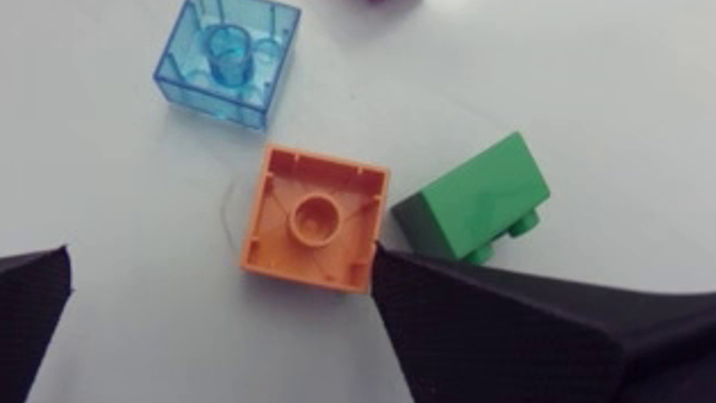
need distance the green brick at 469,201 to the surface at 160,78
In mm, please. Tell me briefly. It's about 83 mm.
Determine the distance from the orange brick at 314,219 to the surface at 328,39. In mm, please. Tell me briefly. 60 mm or so.
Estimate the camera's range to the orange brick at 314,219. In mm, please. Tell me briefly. It's about 129 mm away.
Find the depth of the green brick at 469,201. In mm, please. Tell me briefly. Close to 123 mm.
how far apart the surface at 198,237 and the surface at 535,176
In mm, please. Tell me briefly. Approximately 92 mm.
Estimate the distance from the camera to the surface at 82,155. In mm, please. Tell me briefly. Looks like 137 mm.
